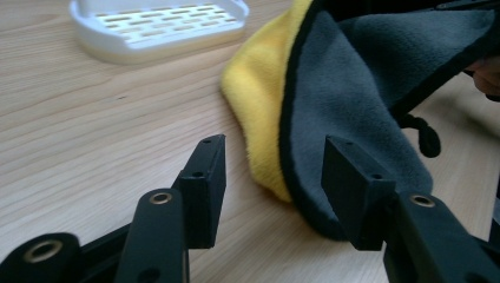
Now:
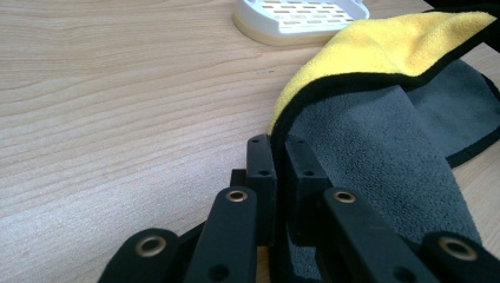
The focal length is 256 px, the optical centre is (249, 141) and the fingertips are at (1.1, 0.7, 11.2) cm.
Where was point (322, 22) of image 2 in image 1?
[194, 28]
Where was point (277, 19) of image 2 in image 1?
[125, 34]
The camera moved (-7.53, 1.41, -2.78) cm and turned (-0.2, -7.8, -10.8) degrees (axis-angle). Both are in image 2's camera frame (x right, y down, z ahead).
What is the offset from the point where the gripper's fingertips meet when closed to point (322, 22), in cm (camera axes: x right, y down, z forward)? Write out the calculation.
In image 1: (194, 28)
Lens distortion: small
With the camera's turn undone = (194, 28) rotated by (0.2, 7.8, 10.8) degrees = (251, 24)
Parallax in x = 251 − 322 = -71 px
Pixels from centre = 251 − 249 = 2 px
Depth = (focal length × move right − pixels from centre × move ahead) / parallax = (256 × (-7.53) − 2 × (-2.78)) / (-71) = (-1927.68 − (-5.56)) / (-71) = -1922.12 / (-71) = 27.1 cm
Right of the camera = (x − centre x) × depth / focal length = (322 − 249) × 27.1 / 256 = 7.7 cm
Down from the camera = (y − centre y) × depth / focal length = (22 − 141) × 27.1 / 256 = -12.6 cm
From the fingertips = (right, down, depth) − fingertips = (7.7, -12.6, 27.1) − (1.1, 0.7, 11.2) = (6.6, -13.3, 15.9) cm
Between the fingers? no
